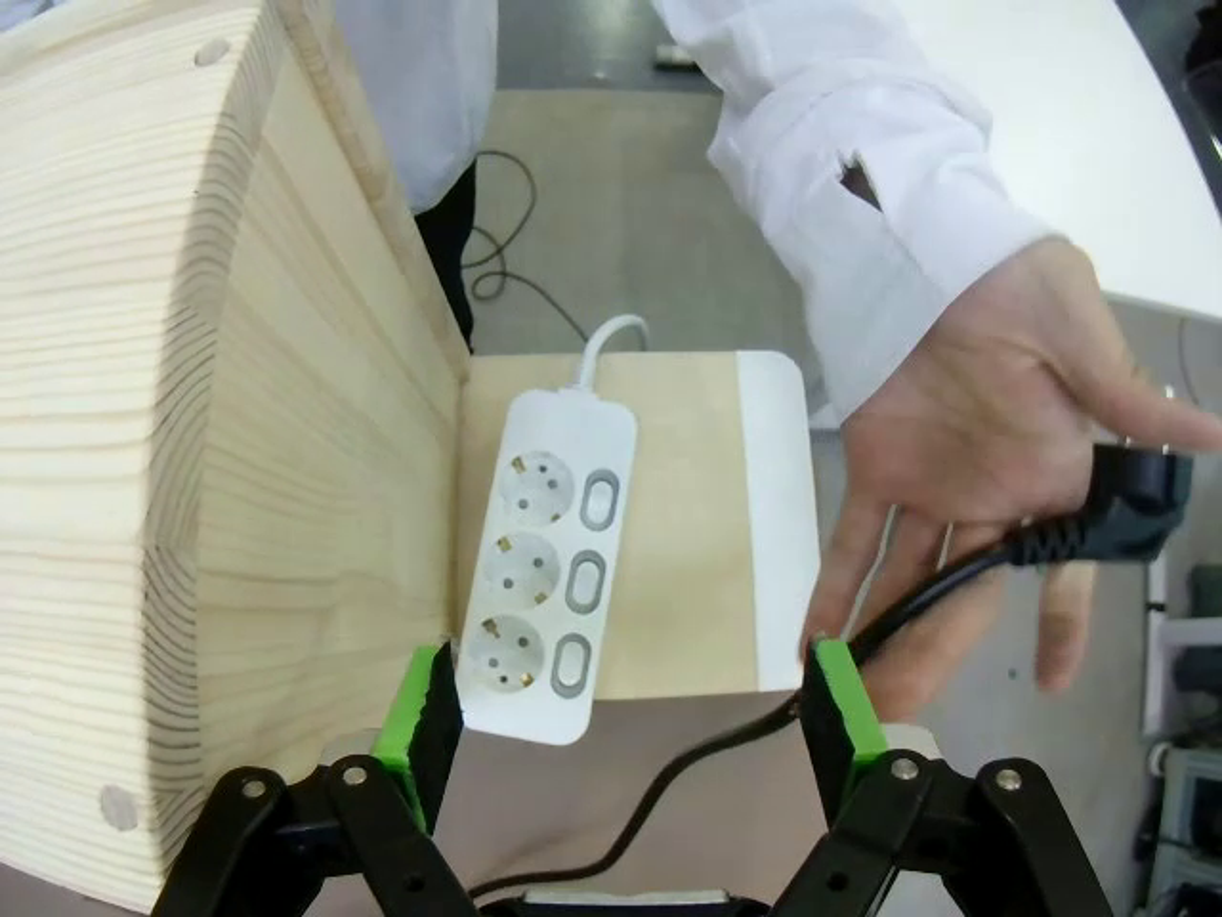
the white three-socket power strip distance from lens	33.6 centimeters
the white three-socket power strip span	17.8 centimeters
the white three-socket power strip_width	6.9 centimeters
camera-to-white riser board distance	38.2 centimeters
